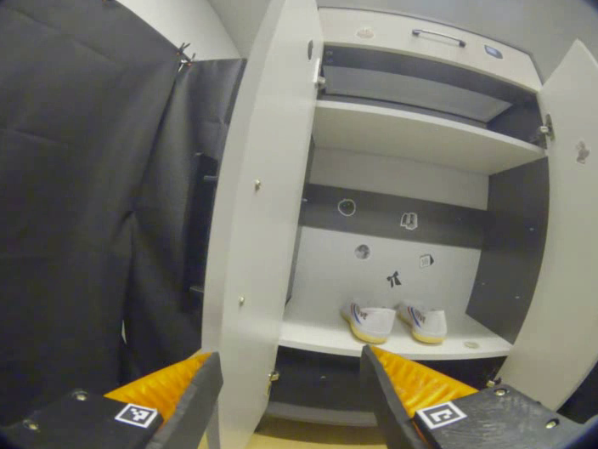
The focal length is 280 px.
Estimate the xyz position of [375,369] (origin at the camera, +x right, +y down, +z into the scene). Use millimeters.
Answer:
(39, 82, 114)

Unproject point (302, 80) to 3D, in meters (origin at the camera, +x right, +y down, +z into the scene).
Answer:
(0.006, -0.208, 0.301)

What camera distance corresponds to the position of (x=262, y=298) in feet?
0.903

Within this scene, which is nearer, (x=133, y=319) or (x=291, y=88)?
(x=291, y=88)

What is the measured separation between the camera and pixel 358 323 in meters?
0.483

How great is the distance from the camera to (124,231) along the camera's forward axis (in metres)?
0.872

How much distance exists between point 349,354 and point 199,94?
1174 mm

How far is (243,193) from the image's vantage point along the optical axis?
180mm

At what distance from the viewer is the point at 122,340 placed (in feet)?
2.772

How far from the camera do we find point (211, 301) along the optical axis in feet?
0.560

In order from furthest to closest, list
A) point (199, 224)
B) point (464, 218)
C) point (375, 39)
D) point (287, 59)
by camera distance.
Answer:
1. point (199, 224)
2. point (464, 218)
3. point (375, 39)
4. point (287, 59)

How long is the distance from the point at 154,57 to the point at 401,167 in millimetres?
1131

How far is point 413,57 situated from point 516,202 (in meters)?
0.442

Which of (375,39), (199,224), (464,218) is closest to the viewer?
(375,39)

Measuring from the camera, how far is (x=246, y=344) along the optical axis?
9.56 inches

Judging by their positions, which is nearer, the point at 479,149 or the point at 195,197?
the point at 479,149

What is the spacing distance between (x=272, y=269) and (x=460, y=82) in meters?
0.592

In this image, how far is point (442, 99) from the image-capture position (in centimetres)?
56.4

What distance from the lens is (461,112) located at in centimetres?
60.0

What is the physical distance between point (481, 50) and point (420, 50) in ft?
0.532

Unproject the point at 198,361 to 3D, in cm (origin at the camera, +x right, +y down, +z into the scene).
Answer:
(-5.5, 8.6, 12.5)

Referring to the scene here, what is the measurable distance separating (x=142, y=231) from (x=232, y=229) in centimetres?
93.0

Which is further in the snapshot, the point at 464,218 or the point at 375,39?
the point at 464,218
